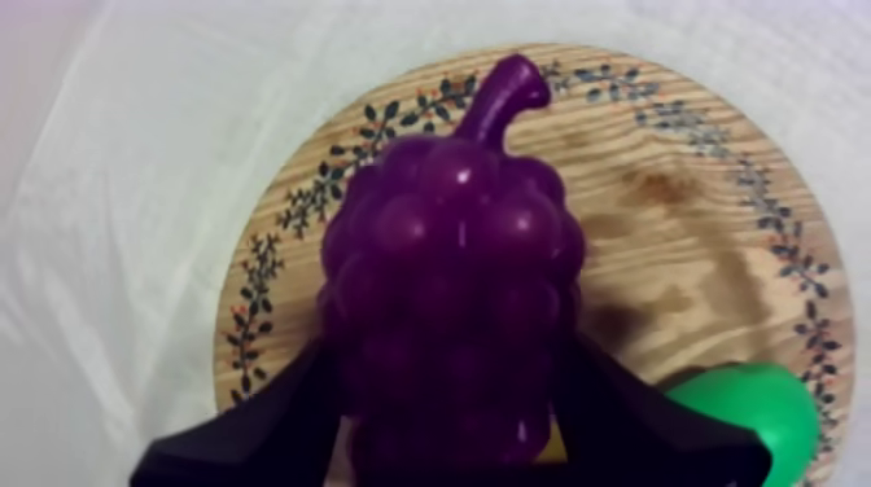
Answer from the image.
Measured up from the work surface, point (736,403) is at 0.055 m.
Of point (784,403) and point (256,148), point (784,403) is higher.
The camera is 0.230 m above the work surface.
